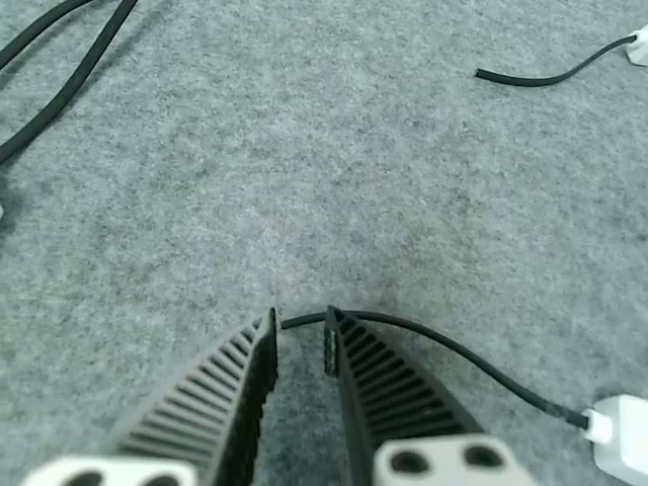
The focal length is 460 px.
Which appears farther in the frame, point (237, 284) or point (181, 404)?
point (237, 284)

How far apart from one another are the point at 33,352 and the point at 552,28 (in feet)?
1.040

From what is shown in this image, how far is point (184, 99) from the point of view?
20.3 cm

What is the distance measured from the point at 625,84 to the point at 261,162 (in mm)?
228

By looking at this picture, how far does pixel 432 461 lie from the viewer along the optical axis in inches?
3.00

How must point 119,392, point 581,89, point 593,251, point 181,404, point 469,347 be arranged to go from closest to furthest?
point 181,404 < point 119,392 < point 469,347 < point 593,251 < point 581,89

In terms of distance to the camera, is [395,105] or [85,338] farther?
[395,105]

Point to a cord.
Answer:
(459,349)

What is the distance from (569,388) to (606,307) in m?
0.045

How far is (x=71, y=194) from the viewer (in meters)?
0.176

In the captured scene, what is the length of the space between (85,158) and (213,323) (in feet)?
0.279

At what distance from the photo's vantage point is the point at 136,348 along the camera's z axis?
16.0 centimetres

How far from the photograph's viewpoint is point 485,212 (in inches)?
8.36

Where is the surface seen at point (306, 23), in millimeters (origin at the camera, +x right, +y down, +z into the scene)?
(-8, -113, 234)

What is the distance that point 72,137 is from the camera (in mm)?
185

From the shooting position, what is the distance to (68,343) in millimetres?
156

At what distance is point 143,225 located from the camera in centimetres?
17.7

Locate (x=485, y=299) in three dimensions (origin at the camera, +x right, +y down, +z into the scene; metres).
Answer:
(0.070, 0.023, 0.194)
